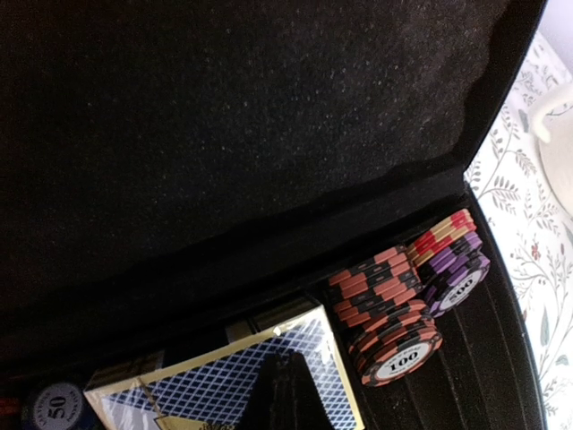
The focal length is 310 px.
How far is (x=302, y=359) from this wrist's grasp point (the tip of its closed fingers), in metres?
0.013

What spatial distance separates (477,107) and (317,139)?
0.082 meters

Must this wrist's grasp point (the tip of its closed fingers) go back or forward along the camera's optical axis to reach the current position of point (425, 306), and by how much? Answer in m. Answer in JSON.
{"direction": "forward", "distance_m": 0.020}

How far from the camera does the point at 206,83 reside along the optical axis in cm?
6.3

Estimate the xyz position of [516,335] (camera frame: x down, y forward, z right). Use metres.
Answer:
(0.067, 0.122, 0.125)

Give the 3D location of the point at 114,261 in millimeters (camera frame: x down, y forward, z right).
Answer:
(17, 90, -56)

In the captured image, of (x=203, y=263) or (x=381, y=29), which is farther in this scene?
(x=203, y=263)

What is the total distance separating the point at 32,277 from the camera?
0.076 metres

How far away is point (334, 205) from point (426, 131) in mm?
54

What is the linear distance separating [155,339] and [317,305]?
0.057m

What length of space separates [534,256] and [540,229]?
26 mm

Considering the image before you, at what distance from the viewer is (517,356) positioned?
120mm

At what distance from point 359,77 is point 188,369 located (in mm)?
105

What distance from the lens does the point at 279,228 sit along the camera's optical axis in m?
0.109

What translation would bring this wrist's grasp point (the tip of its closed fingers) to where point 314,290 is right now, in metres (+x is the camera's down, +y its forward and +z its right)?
(-0.021, 0.022, 0.012)

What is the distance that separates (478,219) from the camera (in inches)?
5.30

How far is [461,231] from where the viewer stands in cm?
11.7

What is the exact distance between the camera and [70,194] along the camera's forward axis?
66mm

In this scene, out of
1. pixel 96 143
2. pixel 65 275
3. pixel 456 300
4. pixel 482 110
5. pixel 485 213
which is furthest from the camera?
pixel 485 213

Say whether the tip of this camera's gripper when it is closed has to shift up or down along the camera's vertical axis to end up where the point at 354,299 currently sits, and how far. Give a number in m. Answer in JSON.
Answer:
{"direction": "up", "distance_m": 0.019}

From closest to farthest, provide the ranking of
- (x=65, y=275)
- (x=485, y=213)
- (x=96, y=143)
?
(x=96, y=143)
(x=65, y=275)
(x=485, y=213)

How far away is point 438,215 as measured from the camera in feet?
0.402

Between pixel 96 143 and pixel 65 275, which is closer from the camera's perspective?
pixel 96 143

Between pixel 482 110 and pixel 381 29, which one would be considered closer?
pixel 381 29

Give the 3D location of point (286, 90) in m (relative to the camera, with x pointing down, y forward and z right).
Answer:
(-0.031, 0.075, 0.001)

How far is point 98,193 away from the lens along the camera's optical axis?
7.0cm

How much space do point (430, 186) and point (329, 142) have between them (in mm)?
60
